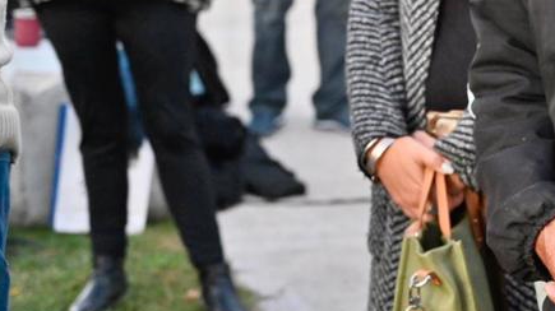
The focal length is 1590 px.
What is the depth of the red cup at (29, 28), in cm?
639.1
